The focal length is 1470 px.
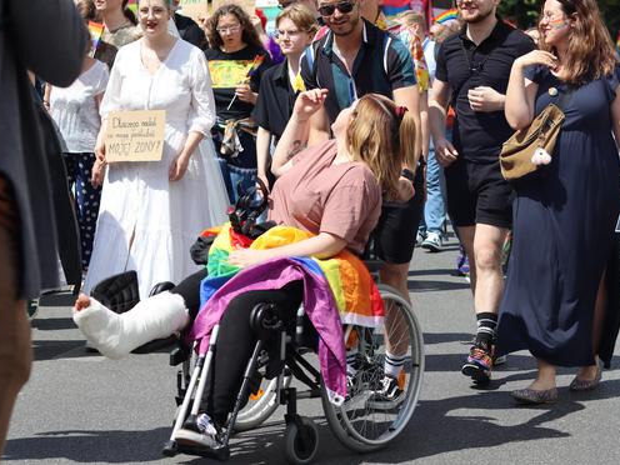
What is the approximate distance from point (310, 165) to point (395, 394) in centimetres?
102

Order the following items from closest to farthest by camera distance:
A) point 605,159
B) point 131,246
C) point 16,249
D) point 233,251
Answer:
1. point 16,249
2. point 233,251
3. point 605,159
4. point 131,246

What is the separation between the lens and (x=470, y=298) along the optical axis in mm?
10677

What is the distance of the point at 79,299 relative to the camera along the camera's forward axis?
4855 mm

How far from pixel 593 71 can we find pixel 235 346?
8.30 ft

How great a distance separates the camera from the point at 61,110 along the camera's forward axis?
9.70 meters

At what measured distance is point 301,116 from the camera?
22.3 ft

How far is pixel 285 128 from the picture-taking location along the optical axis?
7.55 metres

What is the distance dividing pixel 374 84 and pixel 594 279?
1.43 meters

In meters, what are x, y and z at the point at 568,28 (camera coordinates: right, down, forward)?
(1.19, -0.94, 6.77)

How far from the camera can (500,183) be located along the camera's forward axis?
7.46 meters

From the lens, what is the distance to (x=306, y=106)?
265 inches

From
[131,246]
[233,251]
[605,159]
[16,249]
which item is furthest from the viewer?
[131,246]

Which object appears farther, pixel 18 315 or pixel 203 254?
pixel 203 254

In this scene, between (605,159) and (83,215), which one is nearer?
(605,159)

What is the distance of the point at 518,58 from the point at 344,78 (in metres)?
0.90

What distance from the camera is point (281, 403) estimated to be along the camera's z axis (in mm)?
5677

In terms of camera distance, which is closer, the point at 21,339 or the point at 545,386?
the point at 21,339

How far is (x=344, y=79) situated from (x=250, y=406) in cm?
180

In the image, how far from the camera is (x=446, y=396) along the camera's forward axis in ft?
23.4

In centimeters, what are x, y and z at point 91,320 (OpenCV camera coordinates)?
(-73, 30, 494)

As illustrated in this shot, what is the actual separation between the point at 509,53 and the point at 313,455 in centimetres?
279

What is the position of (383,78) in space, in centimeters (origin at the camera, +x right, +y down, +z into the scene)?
(36, -76, 719)
